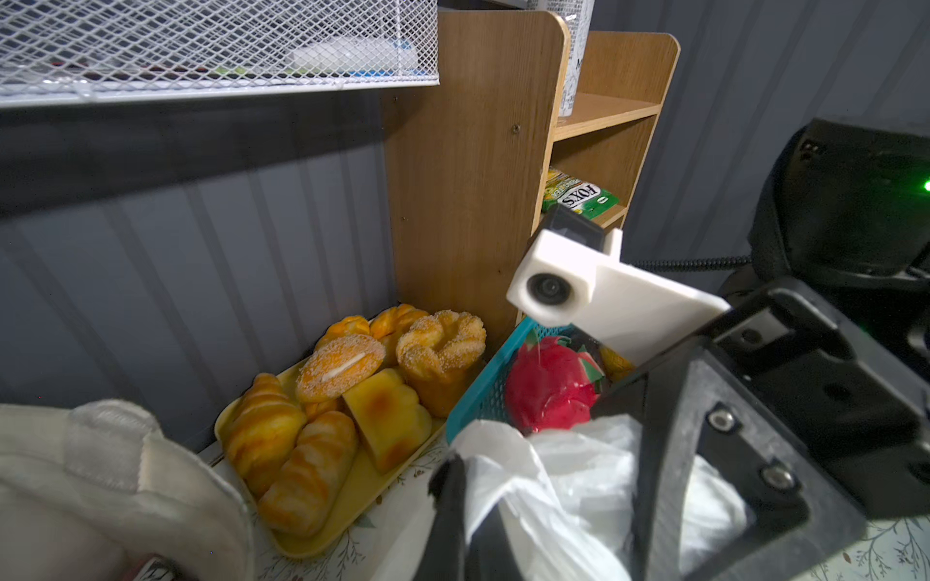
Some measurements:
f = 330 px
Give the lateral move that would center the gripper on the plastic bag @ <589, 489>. right: 1.6 in
